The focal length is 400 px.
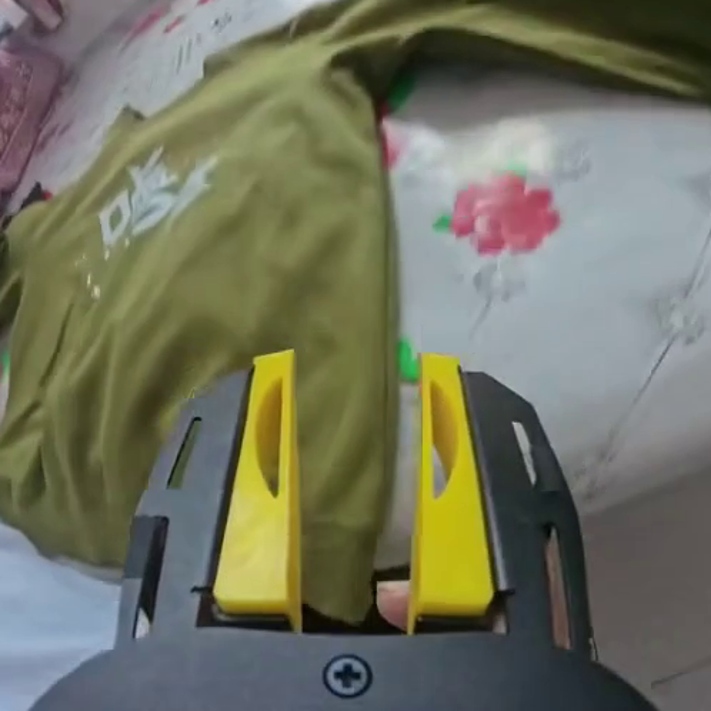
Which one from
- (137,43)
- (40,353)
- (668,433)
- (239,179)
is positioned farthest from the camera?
(137,43)

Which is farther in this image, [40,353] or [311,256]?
[40,353]

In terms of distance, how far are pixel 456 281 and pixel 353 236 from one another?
8.1 cm

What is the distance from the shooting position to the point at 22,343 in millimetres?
493

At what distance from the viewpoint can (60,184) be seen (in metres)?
0.740

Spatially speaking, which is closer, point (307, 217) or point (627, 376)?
point (627, 376)

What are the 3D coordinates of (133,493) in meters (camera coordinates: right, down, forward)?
(-0.189, 0.117, 0.298)

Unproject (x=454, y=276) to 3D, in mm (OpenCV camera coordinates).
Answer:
(68, -54, 269)

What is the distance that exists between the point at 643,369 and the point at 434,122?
26.7cm

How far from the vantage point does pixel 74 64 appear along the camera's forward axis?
4.194 feet

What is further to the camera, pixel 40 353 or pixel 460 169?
pixel 40 353

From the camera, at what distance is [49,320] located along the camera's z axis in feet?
1.556

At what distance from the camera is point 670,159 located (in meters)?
0.231

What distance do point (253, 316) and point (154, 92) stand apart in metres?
0.726

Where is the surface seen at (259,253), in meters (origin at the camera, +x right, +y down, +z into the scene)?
(-0.079, -0.085, 0.321)

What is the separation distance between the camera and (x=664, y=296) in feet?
0.686

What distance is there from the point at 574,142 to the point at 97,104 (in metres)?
1.202

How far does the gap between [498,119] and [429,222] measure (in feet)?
0.405

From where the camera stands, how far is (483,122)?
1.004 feet

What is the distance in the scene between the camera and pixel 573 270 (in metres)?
0.238

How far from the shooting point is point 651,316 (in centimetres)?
21.0

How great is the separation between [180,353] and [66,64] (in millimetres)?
1987

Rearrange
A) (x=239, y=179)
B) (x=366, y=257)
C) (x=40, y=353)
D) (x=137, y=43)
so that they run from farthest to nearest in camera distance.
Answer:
1. (x=137, y=43)
2. (x=40, y=353)
3. (x=239, y=179)
4. (x=366, y=257)
